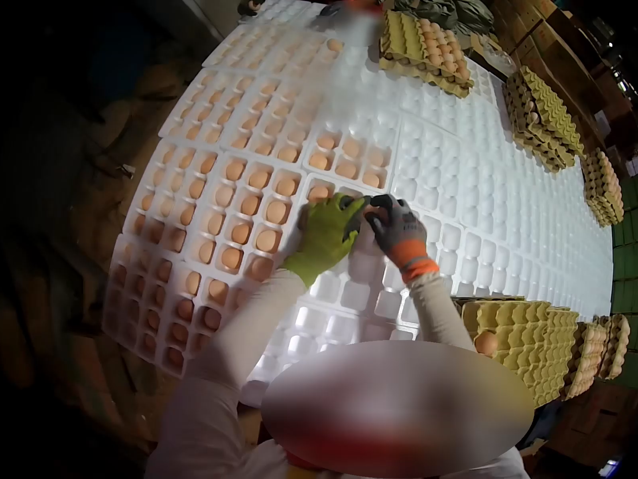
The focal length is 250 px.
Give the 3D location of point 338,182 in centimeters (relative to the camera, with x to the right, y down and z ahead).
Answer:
(3.9, -11.2, 47.4)

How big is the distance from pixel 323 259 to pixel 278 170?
21.4 cm

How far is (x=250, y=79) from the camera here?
0.510 metres

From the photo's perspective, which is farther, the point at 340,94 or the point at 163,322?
the point at 340,94

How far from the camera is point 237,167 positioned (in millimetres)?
484

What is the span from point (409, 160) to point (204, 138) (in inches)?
18.70

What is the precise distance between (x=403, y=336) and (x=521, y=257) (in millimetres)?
410

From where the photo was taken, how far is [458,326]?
0.285 m

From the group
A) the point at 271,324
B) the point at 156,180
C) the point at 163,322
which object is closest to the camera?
the point at 271,324

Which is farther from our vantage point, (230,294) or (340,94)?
(340,94)

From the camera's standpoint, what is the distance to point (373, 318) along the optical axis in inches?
17.60

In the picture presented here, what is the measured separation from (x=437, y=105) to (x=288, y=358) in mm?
719

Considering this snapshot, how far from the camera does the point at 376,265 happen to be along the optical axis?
18.03 inches

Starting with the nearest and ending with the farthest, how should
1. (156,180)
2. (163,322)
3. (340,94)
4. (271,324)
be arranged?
1. (271,324)
2. (163,322)
3. (156,180)
4. (340,94)

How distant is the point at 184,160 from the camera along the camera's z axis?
1.553ft

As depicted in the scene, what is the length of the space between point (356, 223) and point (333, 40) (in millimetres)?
586

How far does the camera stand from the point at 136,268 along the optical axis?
0.414m

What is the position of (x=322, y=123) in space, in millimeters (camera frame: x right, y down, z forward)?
(7, -259, 504)

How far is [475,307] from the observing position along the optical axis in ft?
1.128

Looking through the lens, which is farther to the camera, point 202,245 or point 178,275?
point 202,245

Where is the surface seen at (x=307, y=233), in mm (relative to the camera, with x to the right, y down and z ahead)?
(-19, -10, 394)

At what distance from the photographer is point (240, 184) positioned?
457 millimetres

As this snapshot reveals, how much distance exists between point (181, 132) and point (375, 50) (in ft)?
1.886
